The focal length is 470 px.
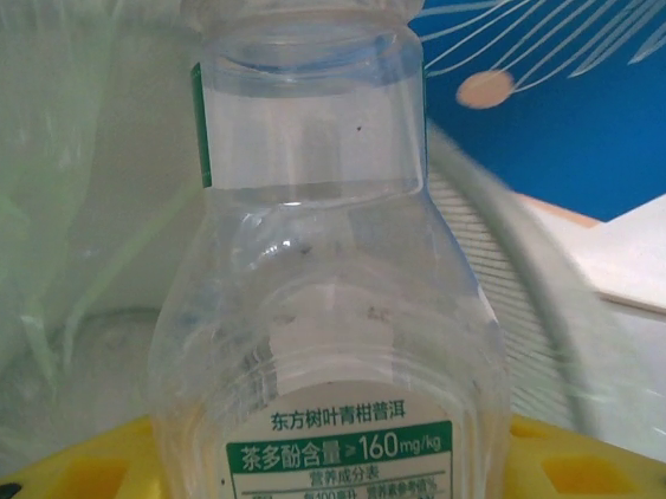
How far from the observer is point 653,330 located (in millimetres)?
641

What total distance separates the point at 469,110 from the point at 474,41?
2.33 inches

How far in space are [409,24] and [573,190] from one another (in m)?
0.238

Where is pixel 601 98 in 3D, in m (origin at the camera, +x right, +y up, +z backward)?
(0.185, 0.104, -0.319)

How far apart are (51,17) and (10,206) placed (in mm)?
72

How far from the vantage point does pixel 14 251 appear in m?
0.182

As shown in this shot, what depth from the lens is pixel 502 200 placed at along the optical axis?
159 millimetres

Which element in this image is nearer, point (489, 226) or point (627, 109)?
point (489, 226)

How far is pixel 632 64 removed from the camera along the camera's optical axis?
292 mm

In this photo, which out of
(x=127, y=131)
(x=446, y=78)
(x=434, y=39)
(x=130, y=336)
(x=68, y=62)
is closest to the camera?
(x=68, y=62)

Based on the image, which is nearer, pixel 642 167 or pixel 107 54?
pixel 107 54

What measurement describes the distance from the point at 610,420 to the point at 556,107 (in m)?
0.252

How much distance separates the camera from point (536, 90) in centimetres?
31.6

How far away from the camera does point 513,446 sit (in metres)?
0.072

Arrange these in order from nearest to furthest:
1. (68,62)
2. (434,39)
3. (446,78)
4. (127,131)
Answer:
(68,62) → (127,131) → (434,39) → (446,78)

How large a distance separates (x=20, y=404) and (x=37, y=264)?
171mm

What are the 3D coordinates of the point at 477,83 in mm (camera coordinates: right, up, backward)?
(97, 111, -312)

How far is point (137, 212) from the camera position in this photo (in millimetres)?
208

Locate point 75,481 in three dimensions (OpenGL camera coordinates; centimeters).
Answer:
(-3.6, -3.3, -6.4)

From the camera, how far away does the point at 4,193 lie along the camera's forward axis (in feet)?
0.528

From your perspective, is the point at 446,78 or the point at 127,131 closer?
the point at 127,131

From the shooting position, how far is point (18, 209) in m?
0.170

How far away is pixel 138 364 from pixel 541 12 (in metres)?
0.352
